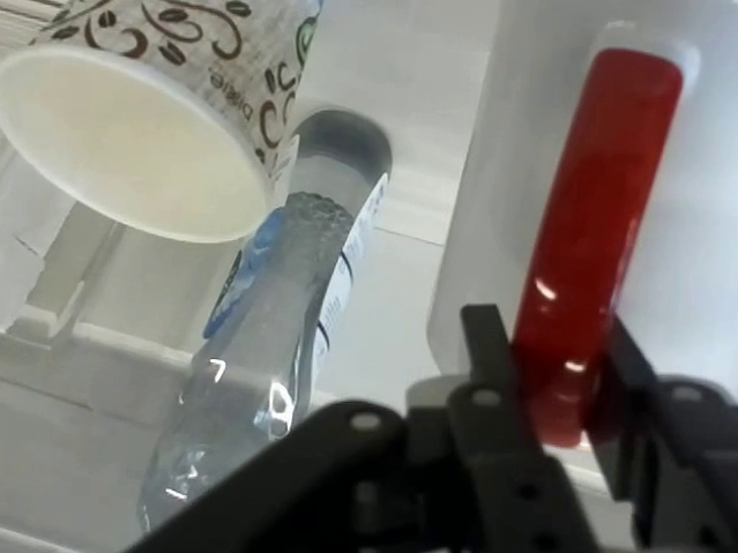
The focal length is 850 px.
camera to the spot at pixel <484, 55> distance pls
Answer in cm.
33.3 centimeters.

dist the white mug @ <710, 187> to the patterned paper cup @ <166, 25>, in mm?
150 millimeters

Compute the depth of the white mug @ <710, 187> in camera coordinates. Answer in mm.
162 millimeters from the camera.

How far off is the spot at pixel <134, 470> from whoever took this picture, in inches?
I'd estimate 16.4 inches.

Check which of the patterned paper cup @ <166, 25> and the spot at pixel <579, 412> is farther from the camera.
Farther: the patterned paper cup @ <166, 25>

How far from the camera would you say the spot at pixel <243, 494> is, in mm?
Depth: 105 millimeters.

